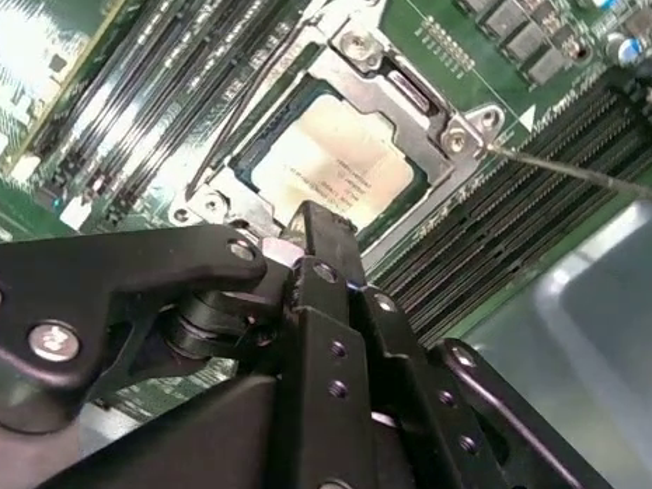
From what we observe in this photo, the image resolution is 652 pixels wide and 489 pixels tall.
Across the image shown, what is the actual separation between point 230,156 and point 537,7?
0.105 meters

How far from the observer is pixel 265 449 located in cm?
7.3

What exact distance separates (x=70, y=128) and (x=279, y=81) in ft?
0.227

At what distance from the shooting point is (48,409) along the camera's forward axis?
0.062 metres

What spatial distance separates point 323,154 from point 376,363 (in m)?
0.092

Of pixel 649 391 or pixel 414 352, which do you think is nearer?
pixel 414 352

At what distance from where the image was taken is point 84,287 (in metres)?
0.077

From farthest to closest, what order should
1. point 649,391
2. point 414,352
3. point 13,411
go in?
point 649,391
point 414,352
point 13,411

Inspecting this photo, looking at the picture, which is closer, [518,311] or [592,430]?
[592,430]

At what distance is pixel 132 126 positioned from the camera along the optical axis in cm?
17.8

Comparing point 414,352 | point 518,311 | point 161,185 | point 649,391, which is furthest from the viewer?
point 518,311

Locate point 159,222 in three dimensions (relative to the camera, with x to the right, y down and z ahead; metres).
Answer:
(-0.061, -0.008, 0.198)

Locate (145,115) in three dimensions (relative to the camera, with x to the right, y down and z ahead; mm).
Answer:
(-59, -42, 177)

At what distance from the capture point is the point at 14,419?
62mm

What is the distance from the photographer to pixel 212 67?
0.566ft

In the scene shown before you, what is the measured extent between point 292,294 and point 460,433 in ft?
0.139

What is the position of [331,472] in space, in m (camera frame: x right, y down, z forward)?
(0.001, 0.027, 0.066)

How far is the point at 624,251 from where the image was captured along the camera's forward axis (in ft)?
0.680

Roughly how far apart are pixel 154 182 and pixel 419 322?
0.116 m

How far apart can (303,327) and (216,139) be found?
0.351 feet

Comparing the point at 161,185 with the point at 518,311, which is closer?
the point at 161,185

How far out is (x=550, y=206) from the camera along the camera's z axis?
205 mm

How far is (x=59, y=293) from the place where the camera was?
7.3 cm
